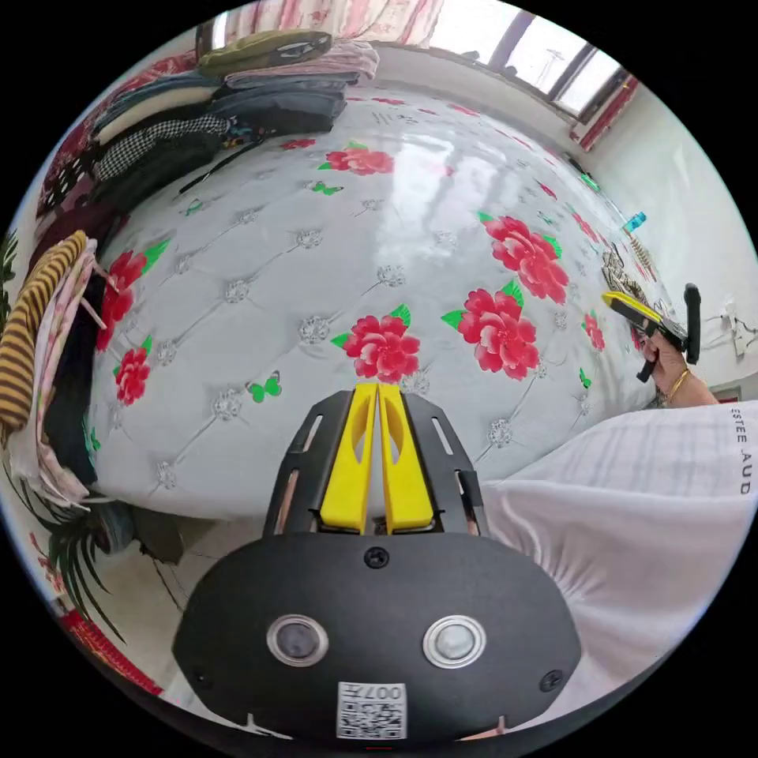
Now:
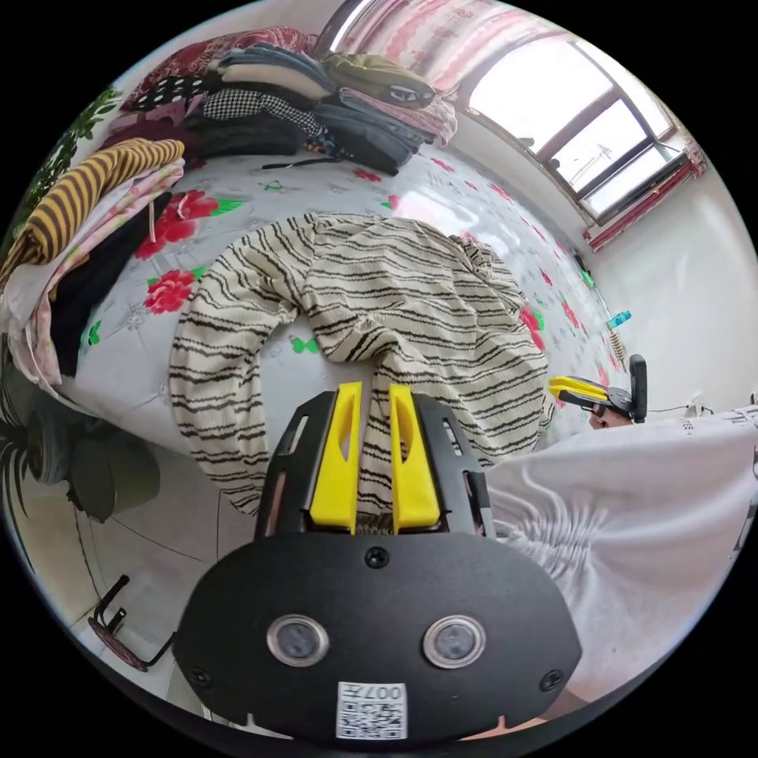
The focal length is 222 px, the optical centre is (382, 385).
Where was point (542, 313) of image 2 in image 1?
[554, 235]
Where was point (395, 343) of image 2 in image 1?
moved
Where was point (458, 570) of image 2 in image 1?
on the gripper
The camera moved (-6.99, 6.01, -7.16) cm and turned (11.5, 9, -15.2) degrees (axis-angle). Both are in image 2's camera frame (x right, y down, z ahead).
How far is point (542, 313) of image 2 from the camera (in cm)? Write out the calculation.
In image 1: (554, 235)
Lens distortion: too large to triangulate
Estimated depth ≈ 61.4 cm
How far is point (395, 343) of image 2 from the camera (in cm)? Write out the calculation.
In image 1: it moved, so can't triangulate
Estimated depth ≈ 30.0 cm
